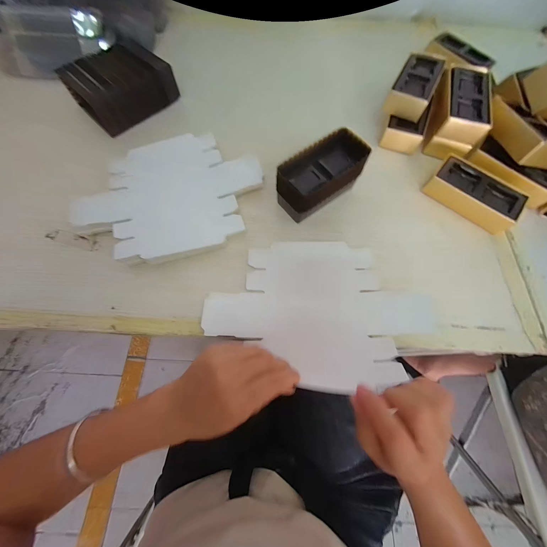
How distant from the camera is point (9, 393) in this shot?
34.68 inches

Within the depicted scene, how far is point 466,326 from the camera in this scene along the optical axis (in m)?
0.28

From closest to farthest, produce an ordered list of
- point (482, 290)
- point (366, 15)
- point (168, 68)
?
point (482, 290)
point (168, 68)
point (366, 15)

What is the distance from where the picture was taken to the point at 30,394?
89.9cm

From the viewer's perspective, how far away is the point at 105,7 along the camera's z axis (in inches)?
16.32

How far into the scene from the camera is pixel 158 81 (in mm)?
375

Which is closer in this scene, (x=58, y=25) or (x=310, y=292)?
(x=310, y=292)

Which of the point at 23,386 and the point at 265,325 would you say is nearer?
the point at 265,325

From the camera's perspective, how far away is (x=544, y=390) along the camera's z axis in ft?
1.52

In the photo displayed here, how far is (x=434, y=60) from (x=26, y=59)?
0.70 meters

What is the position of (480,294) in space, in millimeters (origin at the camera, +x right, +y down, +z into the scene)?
(257, 26, 294)

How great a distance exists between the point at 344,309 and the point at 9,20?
717mm

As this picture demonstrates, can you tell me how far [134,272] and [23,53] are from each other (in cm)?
49.8

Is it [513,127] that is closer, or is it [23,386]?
[513,127]

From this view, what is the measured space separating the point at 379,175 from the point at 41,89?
59.5 cm

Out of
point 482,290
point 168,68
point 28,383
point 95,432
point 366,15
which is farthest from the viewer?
point 28,383

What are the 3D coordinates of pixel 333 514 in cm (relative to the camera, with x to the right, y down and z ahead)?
(7.8, 31.5, 31.0)

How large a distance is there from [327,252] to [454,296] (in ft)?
0.53

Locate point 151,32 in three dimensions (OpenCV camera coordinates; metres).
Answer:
(-0.234, -0.465, 0.456)

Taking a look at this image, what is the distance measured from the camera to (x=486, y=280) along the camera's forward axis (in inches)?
11.87

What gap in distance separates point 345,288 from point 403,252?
95mm

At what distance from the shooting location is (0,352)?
3.049 ft

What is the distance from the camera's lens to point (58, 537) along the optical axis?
2.441 feet
